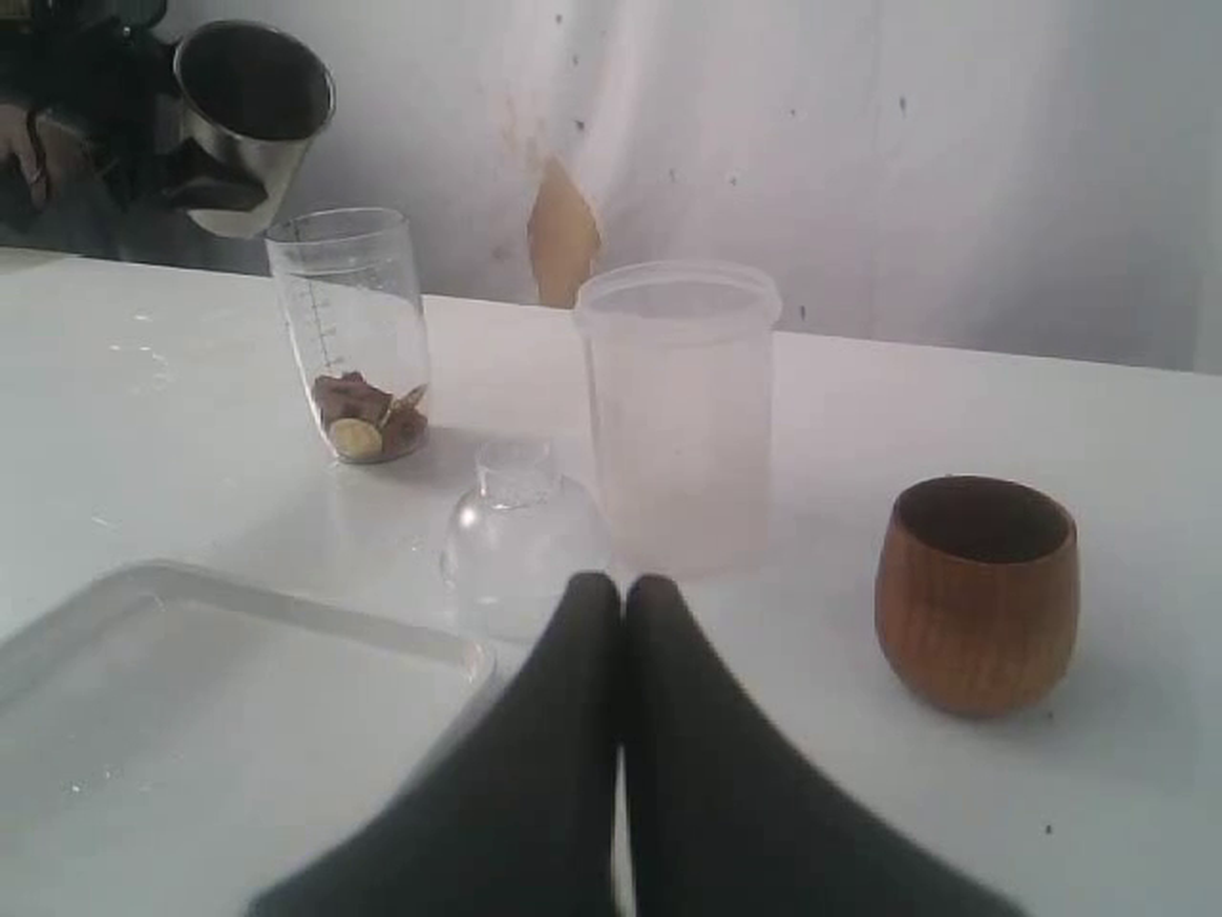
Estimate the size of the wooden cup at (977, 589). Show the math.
Actual size ≈ 9.5 cm
Edges: (977, 478), (977, 717)
Size in the image = 717 − 478 = 239 px
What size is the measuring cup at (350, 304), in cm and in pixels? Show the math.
Actual size ≈ 16.0 cm
Edges: (332, 211), (382, 462)
Size in the image = √((382 − 332)² + (462 − 211)²) = 256 px
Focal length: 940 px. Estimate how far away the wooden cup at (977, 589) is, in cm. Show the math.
Depth = focal length × actual size ÷ size in the image = 940 × 9.5 ÷ 239 = 37.4 cm
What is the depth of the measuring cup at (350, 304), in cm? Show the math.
Depth = focal length × actual size ÷ size in the image = 940 × 16.0 ÷ 256 = 58.8 cm
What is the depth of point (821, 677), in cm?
40.8
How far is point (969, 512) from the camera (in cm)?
39.8
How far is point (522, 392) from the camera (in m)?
0.718
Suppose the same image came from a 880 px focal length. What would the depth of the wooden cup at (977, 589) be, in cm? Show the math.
Depth = focal length × actual size ÷ size in the image = 880 × 9.5 ÷ 239 = 35.0 cm
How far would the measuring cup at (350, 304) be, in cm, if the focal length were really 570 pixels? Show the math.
Depth = focal length × actual size ÷ size in the image = 570 × 16.0 ÷ 256 = 35.6 cm
